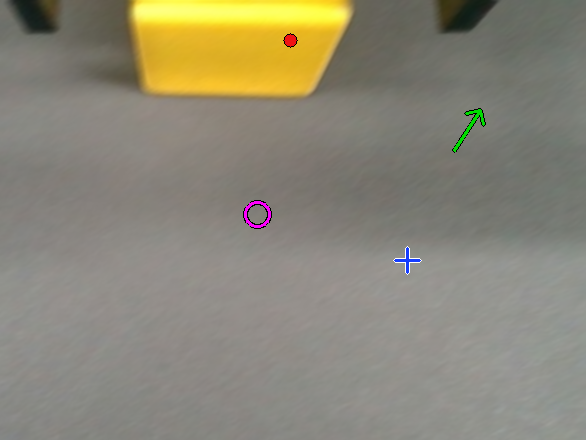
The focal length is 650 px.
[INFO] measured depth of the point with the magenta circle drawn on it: 18.4 cm
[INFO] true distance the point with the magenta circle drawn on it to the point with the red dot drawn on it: 5.0 cm
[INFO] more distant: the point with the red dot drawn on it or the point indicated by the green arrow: the point indicated by the green arrow
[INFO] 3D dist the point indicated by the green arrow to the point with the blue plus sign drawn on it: 5.0 cm
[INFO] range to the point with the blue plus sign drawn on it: 18.7 cm
